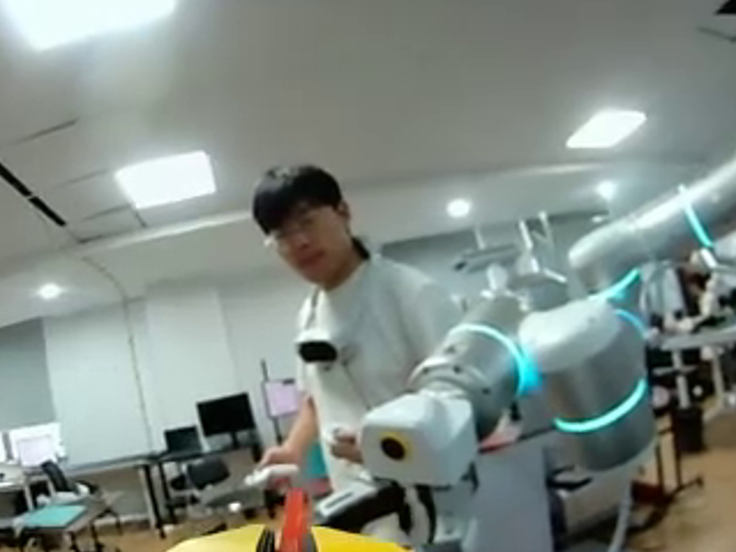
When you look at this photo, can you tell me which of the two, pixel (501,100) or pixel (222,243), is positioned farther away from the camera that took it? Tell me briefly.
Pixel (222,243) is the more distant one.
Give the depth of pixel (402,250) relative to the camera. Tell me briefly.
17.4 feet from the camera.
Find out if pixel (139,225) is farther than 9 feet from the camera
Yes.
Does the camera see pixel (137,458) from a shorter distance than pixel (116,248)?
No.
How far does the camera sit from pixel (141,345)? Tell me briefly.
Roughly 15.4 feet.
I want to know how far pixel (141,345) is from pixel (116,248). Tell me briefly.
Estimated: 5.1 feet.
